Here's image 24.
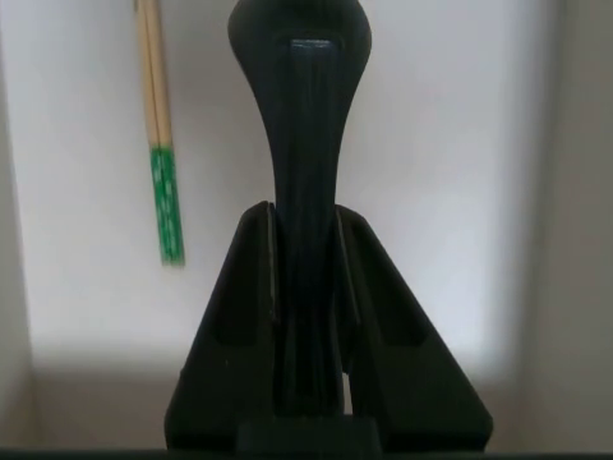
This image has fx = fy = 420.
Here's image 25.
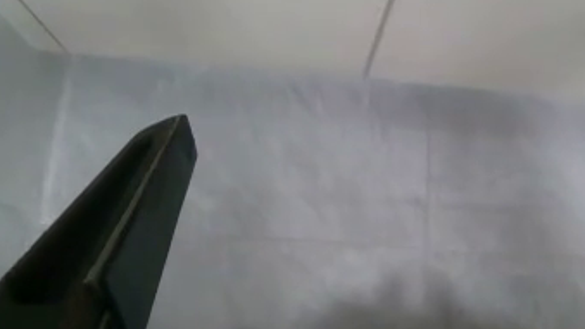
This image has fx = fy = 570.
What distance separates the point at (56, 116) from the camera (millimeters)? 840 mm
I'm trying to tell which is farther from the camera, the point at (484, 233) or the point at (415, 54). the point at (484, 233)
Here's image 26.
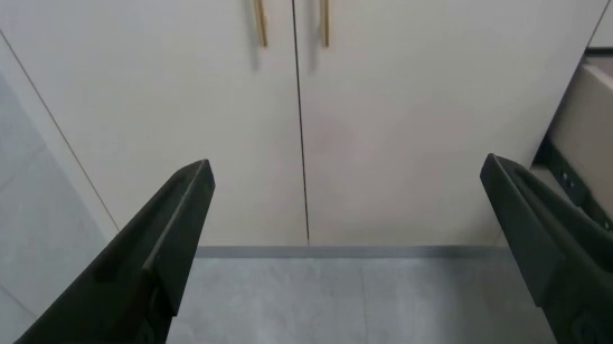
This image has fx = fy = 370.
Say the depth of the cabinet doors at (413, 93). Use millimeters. 536 mm
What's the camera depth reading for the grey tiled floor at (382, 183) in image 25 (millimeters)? 853 mm
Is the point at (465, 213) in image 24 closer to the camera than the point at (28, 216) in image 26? yes
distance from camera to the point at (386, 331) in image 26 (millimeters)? 721 mm
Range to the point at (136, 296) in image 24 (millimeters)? 257 mm
